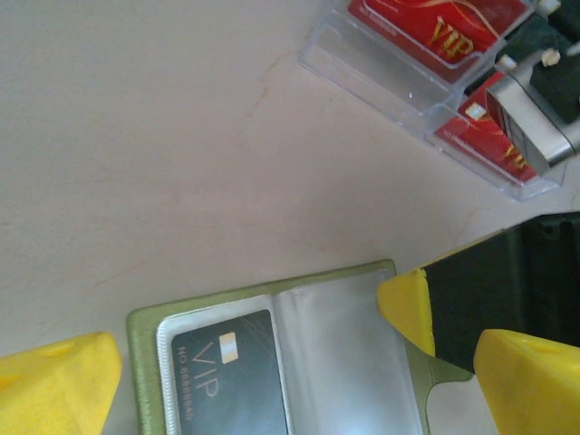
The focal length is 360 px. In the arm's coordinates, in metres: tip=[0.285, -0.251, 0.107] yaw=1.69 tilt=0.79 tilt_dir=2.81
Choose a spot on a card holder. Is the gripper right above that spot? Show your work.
Card holder: pixel (317, 317)
Where the gripper would land: (225, 330)
Offset right in the image ≈ 0.051 m
Offset up in the image ≈ 0.005 m
Image right, in the arm's axes = (cos(yaw), sin(yaw)) = (cos(1.69), sin(1.69)) = (-0.119, 0.993)
Image up, in the arm's axes = (-sin(yaw), cos(yaw)) = (-0.993, -0.119)
Move = offset right · image right + offset up · image up = 0.051 · (-0.119, 0.993) + 0.005 · (-0.993, -0.119) = (-0.011, 0.050) m
Target = tip + move = (0.285, -0.251) + (-0.011, 0.050) = (0.274, -0.201) m
Length of the move = √((-0.011)² + 0.050²) = 0.051 m
Lined up (within 0.02 m)? 0.051 ≥ 0.02, so no
